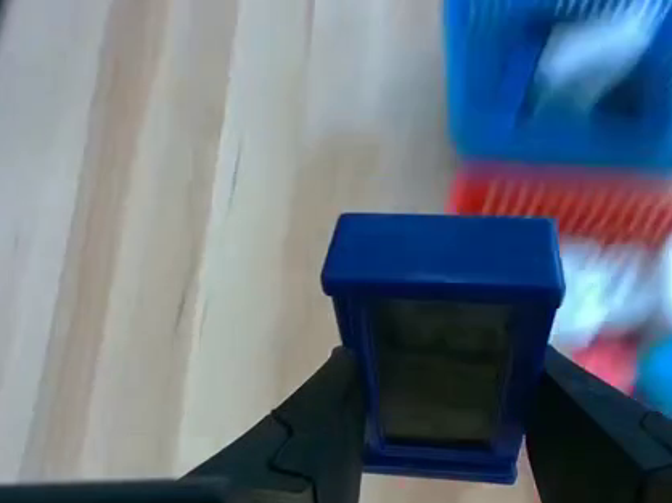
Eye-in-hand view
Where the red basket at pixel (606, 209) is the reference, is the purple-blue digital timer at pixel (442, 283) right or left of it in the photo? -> Left.
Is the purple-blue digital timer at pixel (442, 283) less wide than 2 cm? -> No.
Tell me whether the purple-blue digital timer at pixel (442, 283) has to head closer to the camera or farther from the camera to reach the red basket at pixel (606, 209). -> Farther.
